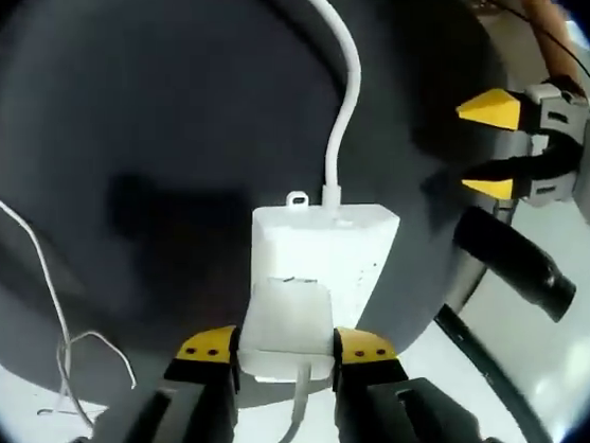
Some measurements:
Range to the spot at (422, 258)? 24.6 centimetres
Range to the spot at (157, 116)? 8.9 centimetres
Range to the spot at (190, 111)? 9.5 centimetres
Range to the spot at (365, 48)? 10.8 centimetres
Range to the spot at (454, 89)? 14.7 centimetres
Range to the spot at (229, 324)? 17.6 centimetres
